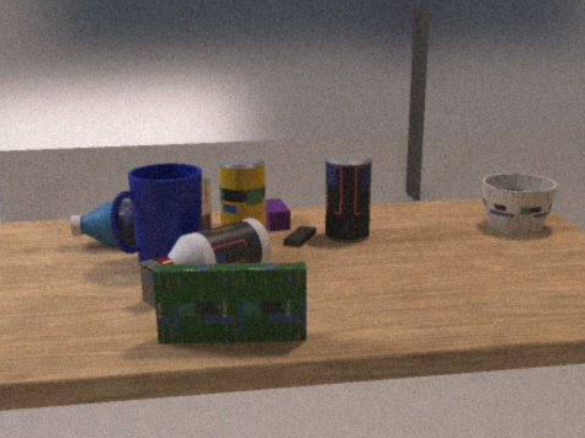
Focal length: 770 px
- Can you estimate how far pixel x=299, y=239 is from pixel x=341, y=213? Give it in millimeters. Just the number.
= 71
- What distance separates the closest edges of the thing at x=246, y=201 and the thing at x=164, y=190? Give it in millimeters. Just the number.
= 50
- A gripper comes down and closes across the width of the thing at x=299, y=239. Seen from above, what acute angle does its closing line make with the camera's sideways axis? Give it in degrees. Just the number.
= 22
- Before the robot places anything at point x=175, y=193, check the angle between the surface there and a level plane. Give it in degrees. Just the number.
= 88
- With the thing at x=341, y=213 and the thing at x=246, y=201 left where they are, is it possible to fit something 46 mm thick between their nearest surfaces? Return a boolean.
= True
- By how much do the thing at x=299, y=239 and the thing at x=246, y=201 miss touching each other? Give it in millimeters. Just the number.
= 30
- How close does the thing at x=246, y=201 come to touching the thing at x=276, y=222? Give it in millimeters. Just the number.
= 23
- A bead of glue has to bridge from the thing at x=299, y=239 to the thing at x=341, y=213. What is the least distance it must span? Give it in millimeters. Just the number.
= 15
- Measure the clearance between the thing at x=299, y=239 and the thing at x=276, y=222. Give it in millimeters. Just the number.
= 17
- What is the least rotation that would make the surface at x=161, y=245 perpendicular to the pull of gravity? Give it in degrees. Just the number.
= 87
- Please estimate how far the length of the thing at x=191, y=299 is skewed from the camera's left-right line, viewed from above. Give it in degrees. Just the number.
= 2
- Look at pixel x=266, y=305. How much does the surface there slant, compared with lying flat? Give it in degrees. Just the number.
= 90
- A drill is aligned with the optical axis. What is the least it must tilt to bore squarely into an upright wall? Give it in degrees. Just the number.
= 18
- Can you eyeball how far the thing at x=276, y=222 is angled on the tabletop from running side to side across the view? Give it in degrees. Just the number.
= 75
